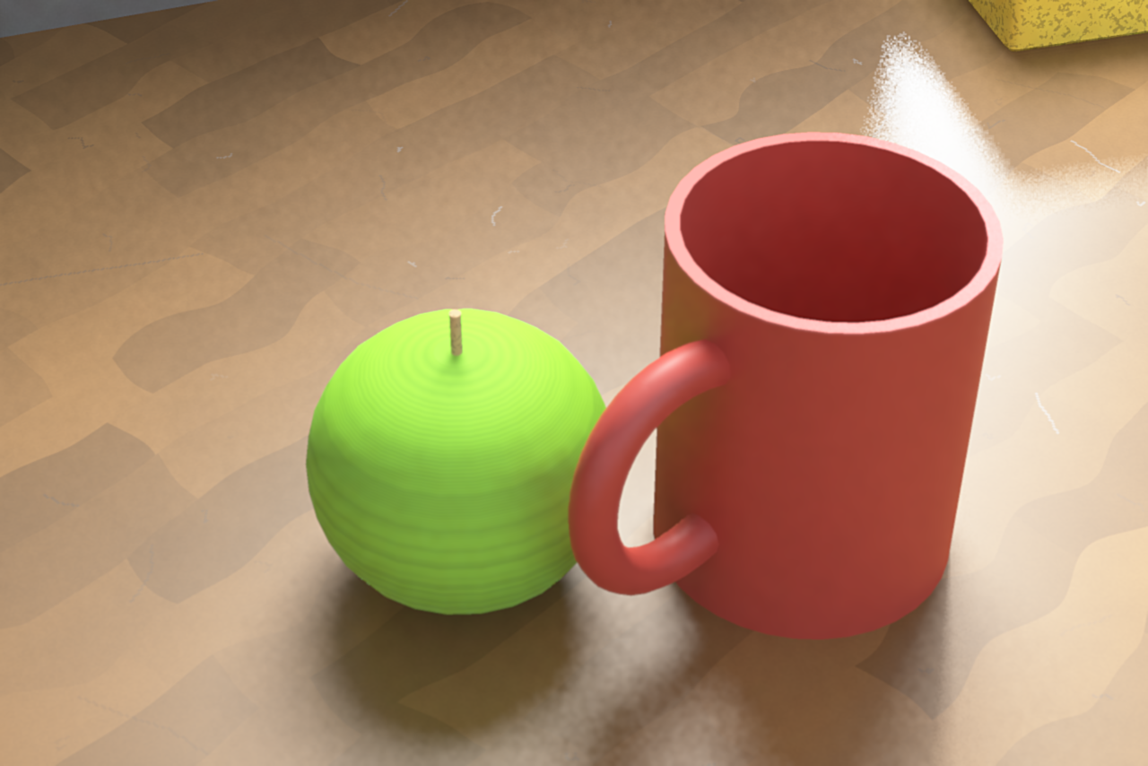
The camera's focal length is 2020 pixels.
**How far is the spot at (15, 441) from the mug at pixel (795, 410)? Measure in millimeters.**
198 mm

**The mug at pixel (795, 410) is how far from the camera? Measure in millimeters.**
395 mm

**the depth at the spot at (492, 331)? Measure in millimeters.**
421 mm

**What's the spatial distance between the spot at (804, 574) and the spot at (647, 465)? Measure in millimeters.**
66 mm

**How far is the spot at (501, 334) away from the spot at (474, 602)? Measure in millimeters.**
56 mm

